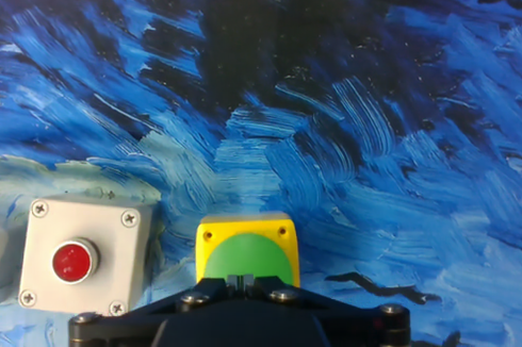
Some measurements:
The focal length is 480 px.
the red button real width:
0.028 m
